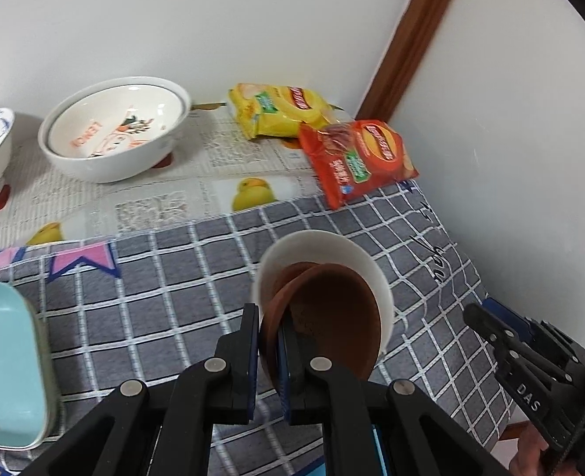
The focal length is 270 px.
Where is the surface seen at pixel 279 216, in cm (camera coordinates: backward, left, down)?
(-30.2, 1.5, -2.4)

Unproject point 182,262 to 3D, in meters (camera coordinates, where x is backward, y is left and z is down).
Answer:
(-0.239, 0.103, 0.023)

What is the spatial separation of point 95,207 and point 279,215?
207mm

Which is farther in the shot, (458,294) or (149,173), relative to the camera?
(458,294)

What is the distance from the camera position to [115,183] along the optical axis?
0.859 feet

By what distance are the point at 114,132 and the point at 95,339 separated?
27.2 centimetres

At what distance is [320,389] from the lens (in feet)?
0.22

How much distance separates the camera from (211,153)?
33.6 centimetres

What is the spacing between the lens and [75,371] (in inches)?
5.88

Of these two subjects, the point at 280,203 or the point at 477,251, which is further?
the point at 477,251

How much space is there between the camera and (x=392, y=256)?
1.058 ft

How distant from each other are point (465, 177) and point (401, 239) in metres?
0.26

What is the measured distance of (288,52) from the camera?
0.40m

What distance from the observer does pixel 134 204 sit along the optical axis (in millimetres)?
250

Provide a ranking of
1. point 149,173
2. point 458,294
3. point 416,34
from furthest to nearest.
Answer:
1. point 416,34
2. point 458,294
3. point 149,173

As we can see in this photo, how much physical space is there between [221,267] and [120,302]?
0.334 feet

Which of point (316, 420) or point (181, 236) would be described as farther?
point (181, 236)

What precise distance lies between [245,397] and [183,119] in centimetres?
28.1

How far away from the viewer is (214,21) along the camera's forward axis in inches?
11.62

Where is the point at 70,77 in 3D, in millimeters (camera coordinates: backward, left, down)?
(-236, 309, -238)

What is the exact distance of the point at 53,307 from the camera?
0.17 meters

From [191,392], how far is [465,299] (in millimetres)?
390

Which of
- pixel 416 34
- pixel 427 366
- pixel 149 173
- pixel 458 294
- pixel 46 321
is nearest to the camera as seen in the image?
pixel 46 321
